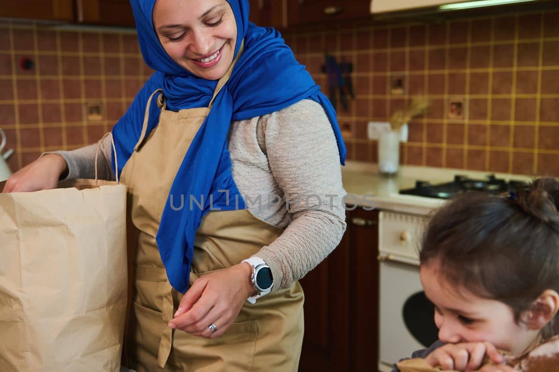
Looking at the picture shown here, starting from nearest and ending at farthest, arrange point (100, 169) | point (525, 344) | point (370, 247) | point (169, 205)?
point (525, 344) < point (169, 205) < point (100, 169) < point (370, 247)

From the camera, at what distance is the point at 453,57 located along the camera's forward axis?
7.85 feet

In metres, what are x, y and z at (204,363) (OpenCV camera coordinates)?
(-0.13, 0.31, 1.06)

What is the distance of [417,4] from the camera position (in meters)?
2.00

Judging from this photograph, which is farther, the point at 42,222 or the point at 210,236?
the point at 210,236

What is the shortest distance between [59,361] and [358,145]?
81.3 inches

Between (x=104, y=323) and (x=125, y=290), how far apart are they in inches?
2.6

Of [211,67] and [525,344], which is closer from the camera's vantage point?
[525,344]

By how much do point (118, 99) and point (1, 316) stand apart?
2145 mm

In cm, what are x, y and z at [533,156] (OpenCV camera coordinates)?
(91, -11, 221)

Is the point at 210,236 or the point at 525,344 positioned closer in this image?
the point at 525,344

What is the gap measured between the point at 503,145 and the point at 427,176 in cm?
34

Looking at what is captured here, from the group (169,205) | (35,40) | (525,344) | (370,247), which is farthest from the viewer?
(35,40)

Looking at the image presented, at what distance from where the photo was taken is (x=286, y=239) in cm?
98

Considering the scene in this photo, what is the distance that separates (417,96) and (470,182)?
0.52 m

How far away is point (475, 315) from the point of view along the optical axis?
2.39 feet

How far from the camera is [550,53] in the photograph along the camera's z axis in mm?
2134

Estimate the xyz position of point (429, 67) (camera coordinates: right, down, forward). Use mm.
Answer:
(601, -475, 2474)

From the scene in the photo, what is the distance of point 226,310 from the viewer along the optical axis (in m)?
0.89

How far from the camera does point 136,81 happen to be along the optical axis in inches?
116

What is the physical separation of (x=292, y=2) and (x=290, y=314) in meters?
1.73

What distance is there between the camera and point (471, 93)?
7.73ft

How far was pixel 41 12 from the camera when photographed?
228 cm
